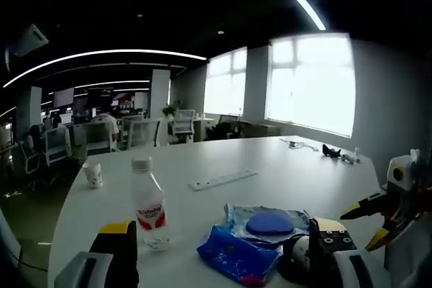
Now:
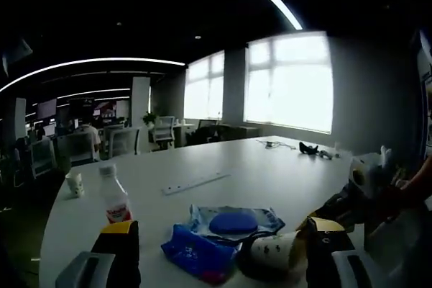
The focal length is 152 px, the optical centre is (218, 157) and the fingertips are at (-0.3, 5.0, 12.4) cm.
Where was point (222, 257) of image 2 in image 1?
[264, 261]
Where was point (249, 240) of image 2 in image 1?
[290, 243]
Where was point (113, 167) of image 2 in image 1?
[149, 161]
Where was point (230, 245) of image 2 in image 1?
[271, 248]
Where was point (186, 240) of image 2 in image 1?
[225, 242]
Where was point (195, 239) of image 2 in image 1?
[235, 241]
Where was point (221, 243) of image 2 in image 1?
[261, 246]
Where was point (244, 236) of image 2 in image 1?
[282, 238]
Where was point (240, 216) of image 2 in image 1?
[276, 217]
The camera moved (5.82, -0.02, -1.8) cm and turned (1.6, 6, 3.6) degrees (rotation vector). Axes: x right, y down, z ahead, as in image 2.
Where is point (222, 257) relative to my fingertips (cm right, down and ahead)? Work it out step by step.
Match in image 1: (264, 261)
Lens distortion: too large to triangulate
Depth by eye ≈ 21.8 cm
Right of the camera ≈ 0.7 cm
Down from the camera ≈ 16.9 cm
Offset = (right, down, depth) − fingertips = (0.7, 16.9, 21.8) − (-0.3, 5.0, 12.4) = (1.0, 11.9, 9.4) cm
Between the fingers? no
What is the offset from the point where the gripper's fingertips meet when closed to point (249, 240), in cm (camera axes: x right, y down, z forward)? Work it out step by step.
Match in image 1: (290, 243)
Lens distortion: too large to triangulate
Depth by eye ≈ 25.5 cm
Right of the camera ≈ 6.0 cm
Down from the camera ≈ 15.9 cm
Offset = (right, down, depth) − fingertips = (6.0, 15.9, 25.5) − (-0.3, 5.0, 12.4) = (6.3, 10.9, 13.1) cm
Between the fingers? no
